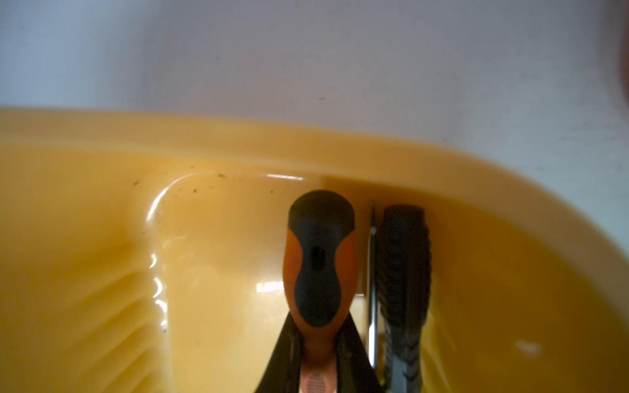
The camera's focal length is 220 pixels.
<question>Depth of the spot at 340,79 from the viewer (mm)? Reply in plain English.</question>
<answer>The spot at 340,79 is at a depth of 88 mm.</answer>
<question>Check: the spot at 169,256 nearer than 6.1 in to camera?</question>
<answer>Yep.</answer>
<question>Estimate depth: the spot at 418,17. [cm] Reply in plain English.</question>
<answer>The camera is separated from the spot at 418,17 by 8.0 cm.</answer>
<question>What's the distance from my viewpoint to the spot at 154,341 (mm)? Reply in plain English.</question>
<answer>The z-distance from the camera to the spot at 154,341 is 111 mm.</answer>
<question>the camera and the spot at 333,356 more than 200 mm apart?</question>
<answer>Nope.</answer>
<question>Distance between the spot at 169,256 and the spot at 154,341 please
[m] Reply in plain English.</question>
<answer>Taking depth into account, the spot at 169,256 and the spot at 154,341 are 0.042 m apart.</answer>
